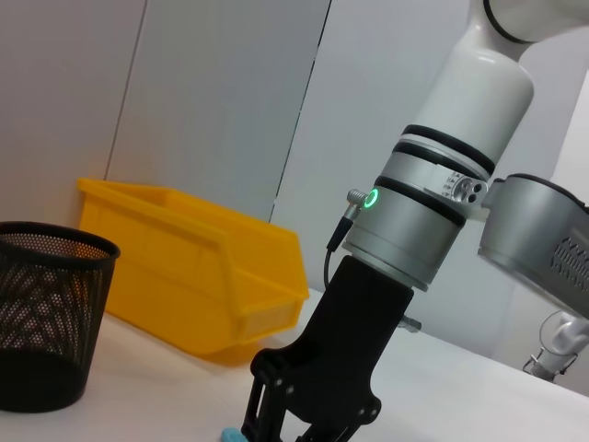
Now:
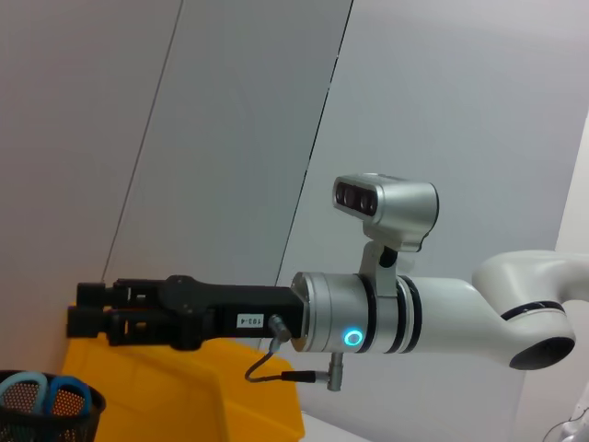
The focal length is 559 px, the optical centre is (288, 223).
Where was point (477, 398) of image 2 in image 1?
[477, 275]
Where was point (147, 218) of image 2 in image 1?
[155, 88]
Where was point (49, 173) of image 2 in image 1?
[53, 32]
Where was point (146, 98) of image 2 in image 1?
out of view
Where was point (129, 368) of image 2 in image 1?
[142, 231]
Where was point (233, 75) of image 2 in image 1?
out of view
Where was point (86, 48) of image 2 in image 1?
out of view
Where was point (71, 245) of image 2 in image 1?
[79, 110]
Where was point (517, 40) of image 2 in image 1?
out of view
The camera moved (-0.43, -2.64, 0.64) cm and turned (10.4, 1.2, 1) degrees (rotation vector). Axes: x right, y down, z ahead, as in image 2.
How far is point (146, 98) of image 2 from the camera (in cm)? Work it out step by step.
In image 1: out of view, so can't triangulate
Depth by eye ≈ 58.9 cm
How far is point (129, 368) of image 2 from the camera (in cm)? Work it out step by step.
In image 1: (142, 231)
Lens distortion: small
With the camera's turn undone = (142, 231) rotated by (-10.4, -1.2, -1) degrees = (127, 337)
Parallax in y = 337 − 368 = -31 px
Pixels from centre = 337 − 223 = 114 px
Depth = (focal length × move down − pixels from centre × move ahead) ÷ parallax = (559 × (-2.64) − 114 × 0.64) ÷ (-31) = (-1475.76 − 72.96) ÷ (-31) = -1548.72 ÷ (-31) = 50.0 cm
